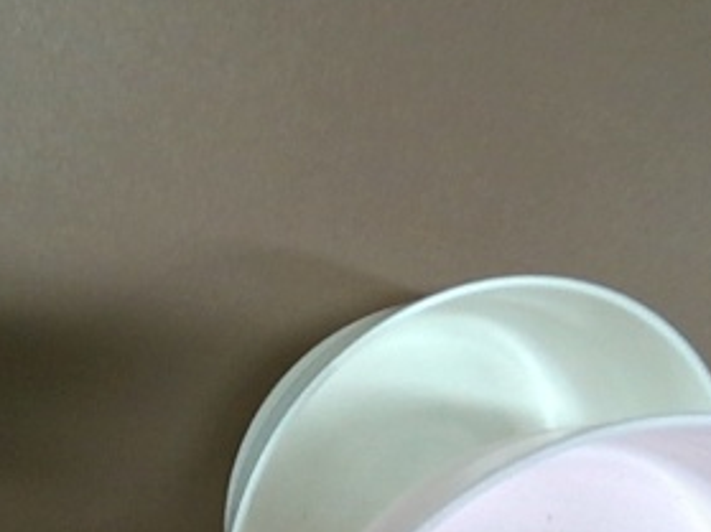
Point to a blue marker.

not in this picture

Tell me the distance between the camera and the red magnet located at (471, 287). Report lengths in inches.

no red magnet visible

Estimate the camera's range to the surface at (123, 34). Report lengths in inches.

8.1 inches

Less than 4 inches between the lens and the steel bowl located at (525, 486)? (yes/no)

not in this picture

Give me the depth of the surface at (475, 472). Report lengths in inches.

5.7 inches

